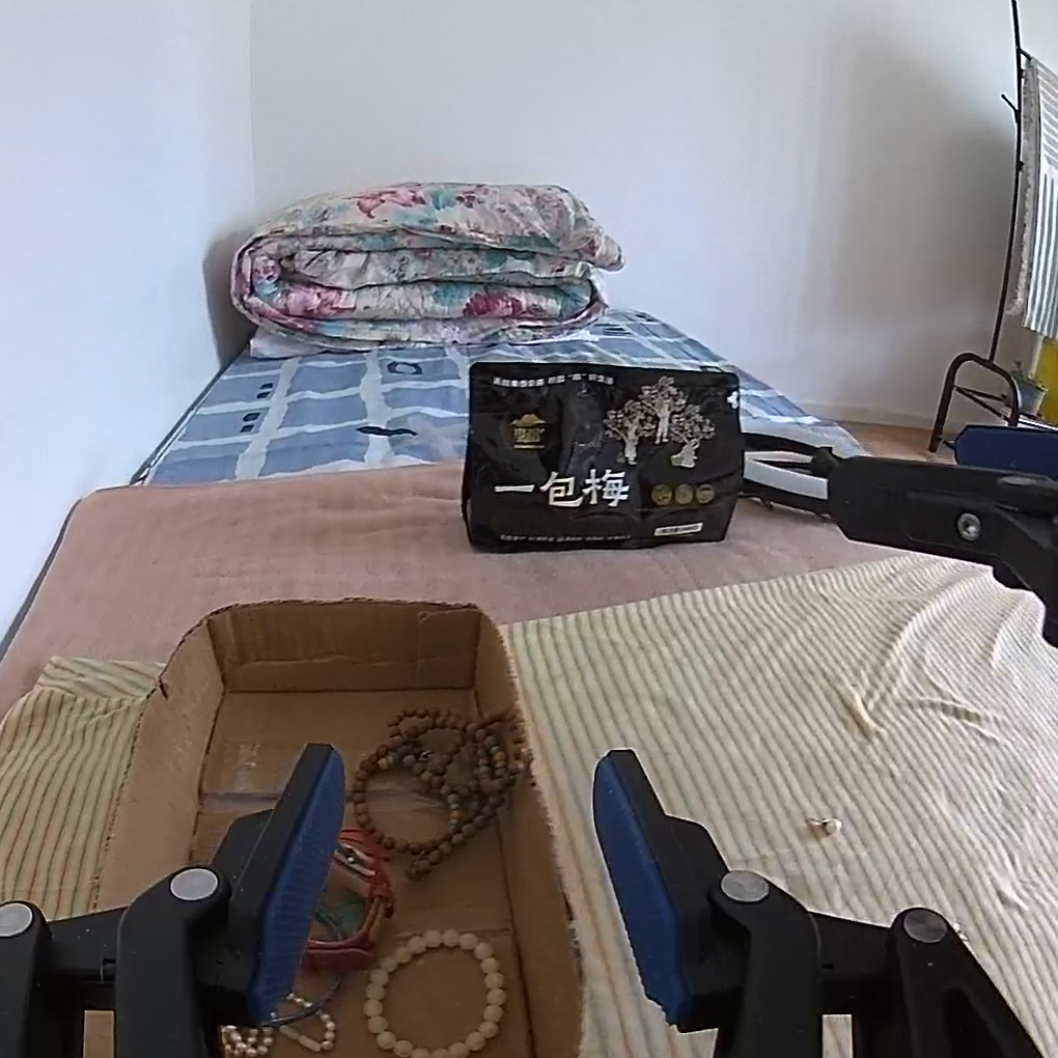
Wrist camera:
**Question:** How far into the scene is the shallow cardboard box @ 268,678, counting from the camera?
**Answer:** Close to 36 centimetres.

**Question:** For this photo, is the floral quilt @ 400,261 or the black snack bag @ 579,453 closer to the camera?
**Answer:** The black snack bag is closer to the camera.

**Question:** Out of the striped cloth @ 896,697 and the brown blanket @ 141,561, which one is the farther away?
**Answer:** The brown blanket is more distant.

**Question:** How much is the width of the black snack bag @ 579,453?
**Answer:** Probably around 15 centimetres.

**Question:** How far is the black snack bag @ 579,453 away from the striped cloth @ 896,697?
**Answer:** 30 centimetres

